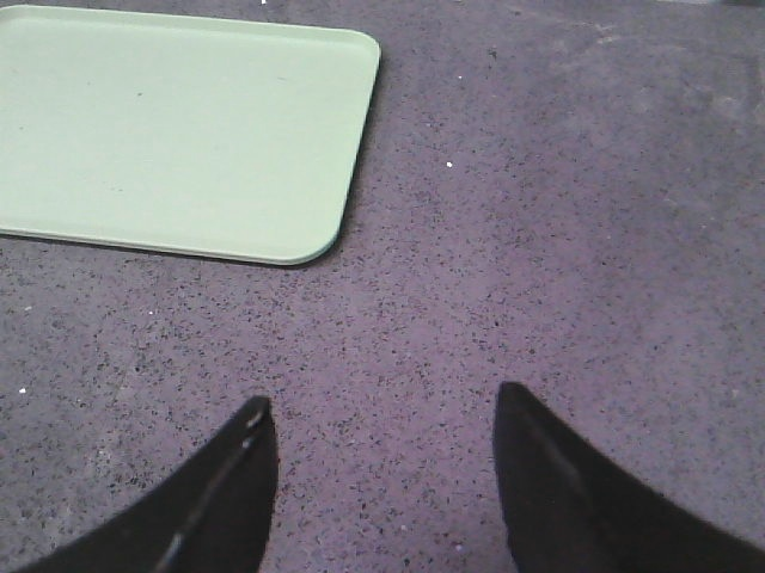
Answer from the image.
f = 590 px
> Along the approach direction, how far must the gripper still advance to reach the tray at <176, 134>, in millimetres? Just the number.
378
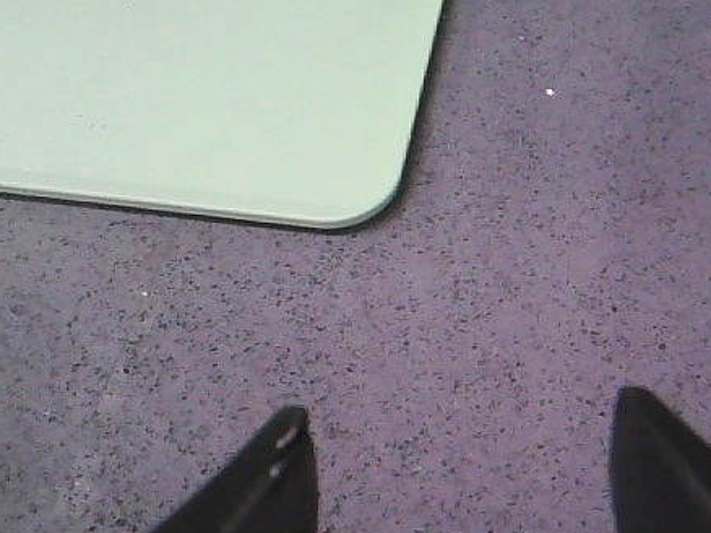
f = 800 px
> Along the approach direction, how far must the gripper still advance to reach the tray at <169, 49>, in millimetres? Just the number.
378
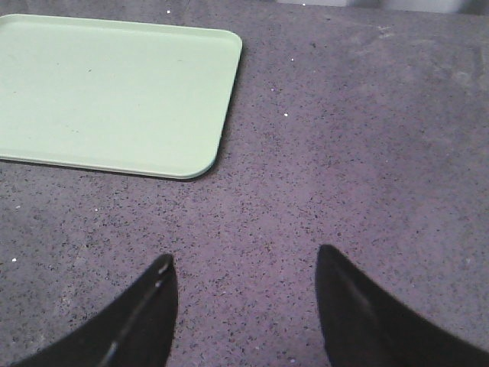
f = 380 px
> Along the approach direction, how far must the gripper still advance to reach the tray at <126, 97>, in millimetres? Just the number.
376
